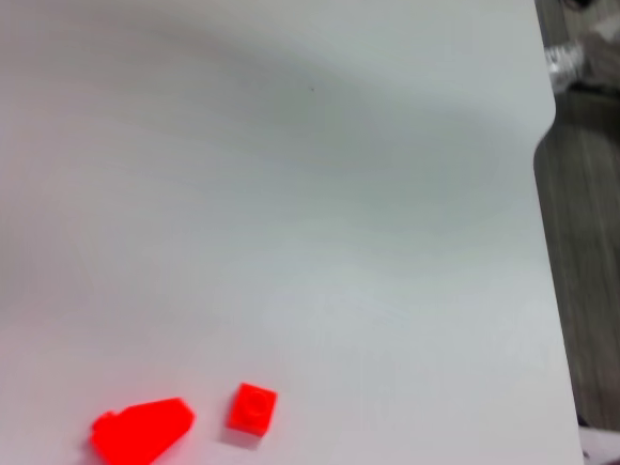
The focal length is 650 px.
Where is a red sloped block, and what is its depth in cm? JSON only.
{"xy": [132, 437], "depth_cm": 23.0}
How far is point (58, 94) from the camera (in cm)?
31.8
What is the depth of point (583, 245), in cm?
144.9
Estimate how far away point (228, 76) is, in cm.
35.7
